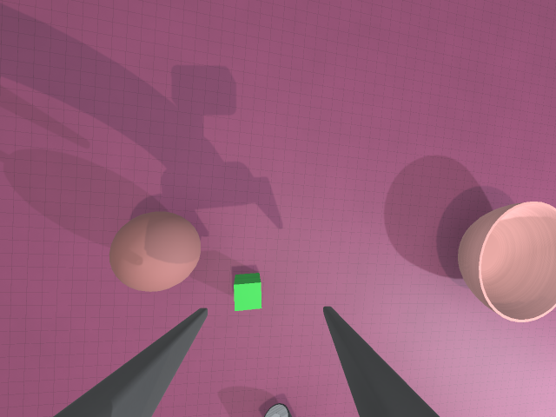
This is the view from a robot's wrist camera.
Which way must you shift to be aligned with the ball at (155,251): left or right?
left
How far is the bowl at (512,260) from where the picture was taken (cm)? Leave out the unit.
26.3
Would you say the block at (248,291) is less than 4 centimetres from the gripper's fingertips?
No.
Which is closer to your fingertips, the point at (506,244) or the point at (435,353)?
point at (435,353)
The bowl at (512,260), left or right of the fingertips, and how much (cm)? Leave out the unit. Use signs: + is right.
31.4
